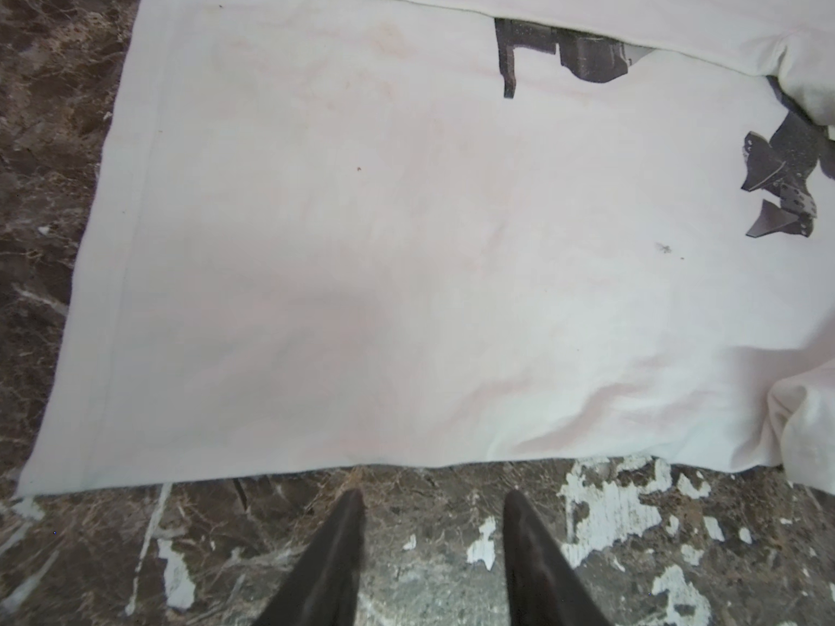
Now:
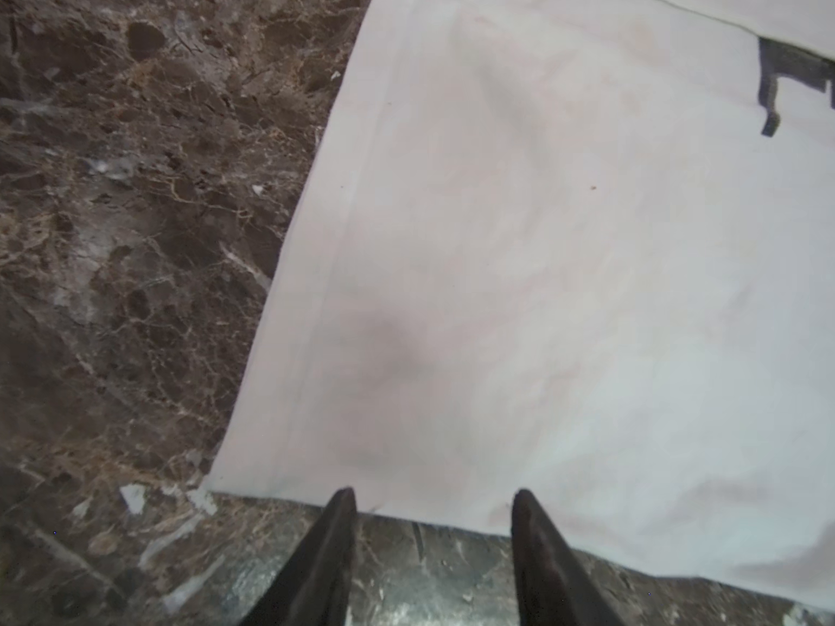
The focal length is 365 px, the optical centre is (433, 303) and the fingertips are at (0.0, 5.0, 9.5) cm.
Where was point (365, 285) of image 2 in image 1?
[159, 291]
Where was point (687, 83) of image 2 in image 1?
[435, 66]
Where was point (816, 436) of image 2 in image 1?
[571, 328]
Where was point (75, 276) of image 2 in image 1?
out of view
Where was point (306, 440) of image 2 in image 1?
[121, 434]
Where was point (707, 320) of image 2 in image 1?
[471, 256]
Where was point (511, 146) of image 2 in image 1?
[281, 147]
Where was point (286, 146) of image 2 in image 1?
[67, 186]
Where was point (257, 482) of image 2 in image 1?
[69, 478]
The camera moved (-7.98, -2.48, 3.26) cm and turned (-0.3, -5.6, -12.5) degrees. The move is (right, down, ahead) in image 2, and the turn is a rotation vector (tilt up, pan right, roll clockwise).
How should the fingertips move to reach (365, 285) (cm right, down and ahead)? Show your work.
In image 1: (159, 291)
Lens distortion: small
Without the rotation = (159, 291) rotated by (0.3, 5.6, 12.5) degrees = (219, 238)
Parallax in x = 219 − 365 = -146 px
Pixels from centre = 219 − 433 = -214 px
Depth = (focal length × move right − pixels from centre × move ahead) ÷ parallax = (365 × (-7.98) − (-214) × 3.26) ÷ (-146) = (-2912.7 − (-697.64)) ÷ (-146) = -2215.06 ÷ (-146) = 15.2 cm
Right of the camera = (x − centre x) × depth ÷ focal length = (365 − 433) × 15.2 ÷ 365 = -2.8 cm
Down from the camera = (y − centre y) × depth ÷ focal length = (285 − 303) × 15.2 ÷ 365 = -0.7 cm
From the fingertips = (right, down, depth) − fingertips = (-2.8, -0.7, 15.2) − (0.0, 5.0, 9.5) = (-2.8, -5.7, 5.7) cm
Would closing now pinch that exact spot? no
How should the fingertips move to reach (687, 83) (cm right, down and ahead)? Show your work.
In image 1: (435, 66)
Lens distortion: small
Without the rotation = (435, 66) rotated by (0.3, 5.6, 12.5) degrees = (523, 70)
Parallax in x = 523 − 687 = -164 px
Pixels from centre = 523 − 433 = 90 px
Depth = (focal length × move right − pixels from centre × move ahead) ÷ parallax = (365 × (-7.98) − 90 × 3.26) ÷ (-164) = (-2912.7 − 293.4) ÷ (-164) = -3206.1 ÷ (-164) = 19.5 cm
Right of the camera ≈ 13.7 cm
Down from the camera ≈ -11.0 cm
From the fingertips = (right, down, depth) − fingertips = (13.7, -11.0, 19.5) − (0.0, 5.0, 9.5) = (13.7, -16.0, 10.0) cm
Would closing now pinch that exact spot? no
